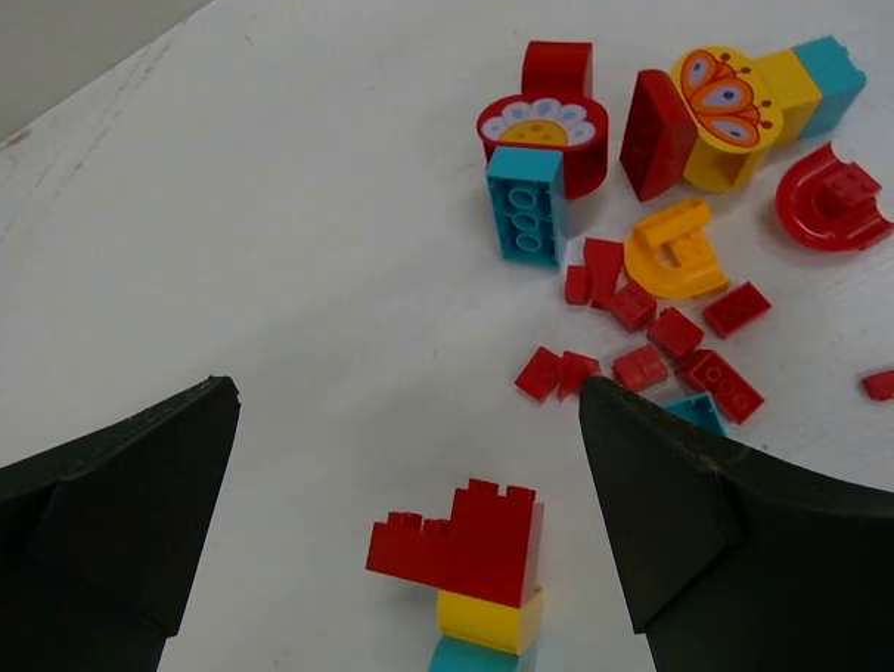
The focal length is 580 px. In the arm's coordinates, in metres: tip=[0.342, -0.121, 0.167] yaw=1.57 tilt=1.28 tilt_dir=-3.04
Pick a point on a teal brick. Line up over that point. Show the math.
Teal brick: pixel (840, 80)
Going straight down, the gripper lands at: (518, 465)
Offset right in the picture ≈ 0.164 m
Offset up in the picture ≈ 0.155 m
Picture right, in the arm's axes = (cos(yaw), sin(yaw)) = (cos(1.57), sin(1.57)) = (0.001, 1.000)
Picture up, in the arm's axes = (-sin(yaw), cos(yaw)) = (-1.000, 0.001)
Move = offset right × picture right + offset up × picture up = 0.164 × (0.001, 1.000) + 0.155 × (-1.000, 0.001) = (-0.155, 0.164) m
Target = tip + move = (0.342, -0.121) + (-0.155, 0.164) = (0.187, 0.043) m
Distance to move = √((-0.155)² + 0.164²) = 0.226 m
Lined up before the move (within 0.02 m)? 0.226 ≥ 0.02, so no
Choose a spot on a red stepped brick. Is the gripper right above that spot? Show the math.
Red stepped brick: pixel (744, 303)
Going straight down, the gripper lands at: (518, 465)
Offset right in the picture ≈ 0.112 m
Offset up in the picture ≈ 0.066 m
Picture right, in the arm's axes = (cos(yaw), sin(yaw)) = (cos(1.57), sin(1.57)) = (0.001, 1.000)
Picture up, in the arm's axes = (-sin(yaw), cos(yaw)) = (-1.000, 0.001)
Move = offset right × picture right + offset up × picture up = 0.112 × (0.001, 1.000) + 0.066 × (-1.000, 0.001) = (-0.066, 0.112) m
Target = tip + move = (0.342, -0.121) + (-0.066, 0.112) = (0.276, -0.009) m
Distance to move = √((-0.066)² + 0.112²) = 0.130 m
Lined up (within 0.02 m)? 0.130 ≥ 0.02, so no
